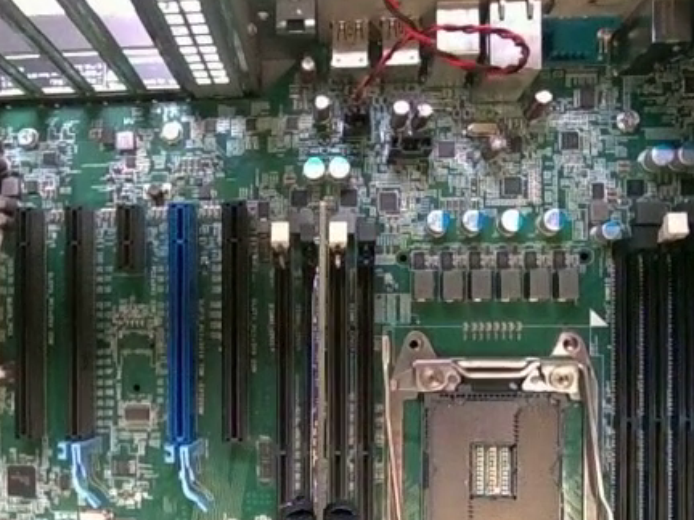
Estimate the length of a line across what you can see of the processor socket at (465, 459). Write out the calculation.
True span ≈ 7.6 cm
Edge pixels: (392, 459), (600, 459)
Span in the image = 600 - 392 = 208 px
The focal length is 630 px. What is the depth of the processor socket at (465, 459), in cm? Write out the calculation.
Depth = focal length · true span / span in the image = 630 · 7.6 / 208 = 23.0 cm
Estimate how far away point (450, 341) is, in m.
0.24
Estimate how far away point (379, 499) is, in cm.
23.9
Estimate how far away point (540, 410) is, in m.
0.23
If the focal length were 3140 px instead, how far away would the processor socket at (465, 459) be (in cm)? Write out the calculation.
Depth = focal length · true span / span in the image = 3140 · 7.6 / 208 = 114.7 cm
